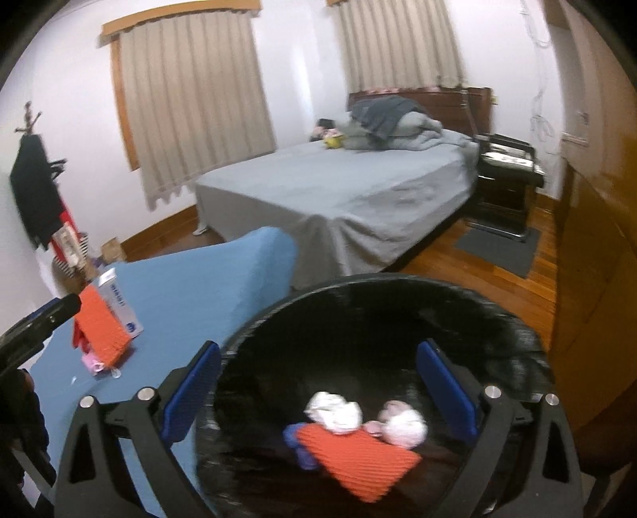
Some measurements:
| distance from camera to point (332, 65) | 2396 mm |
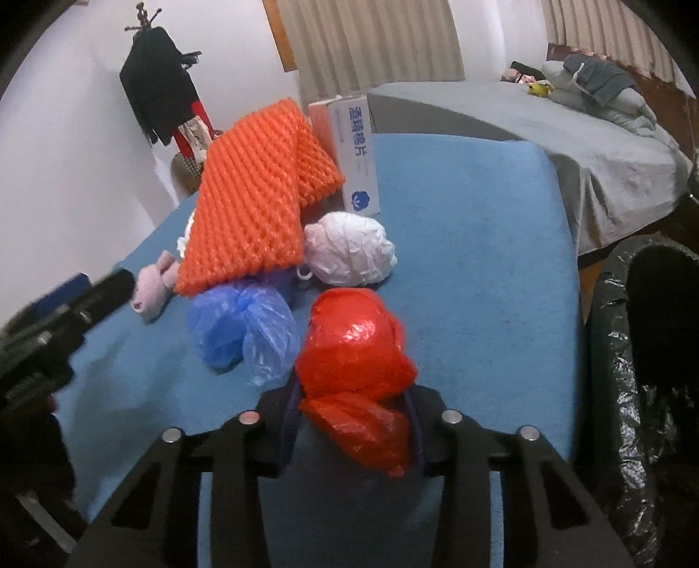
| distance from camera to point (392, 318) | 117 mm |
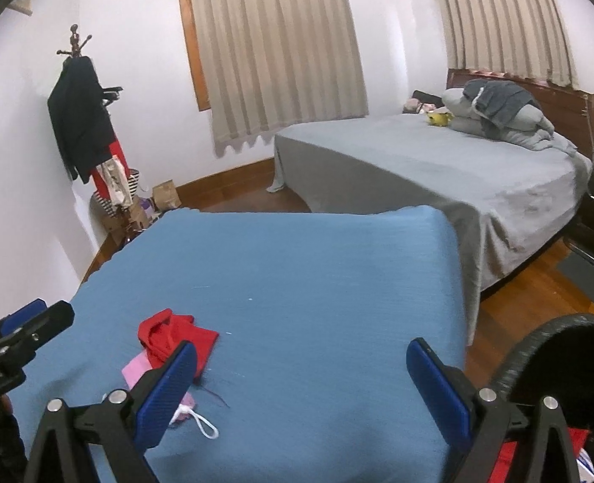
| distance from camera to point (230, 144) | 2289 mm |
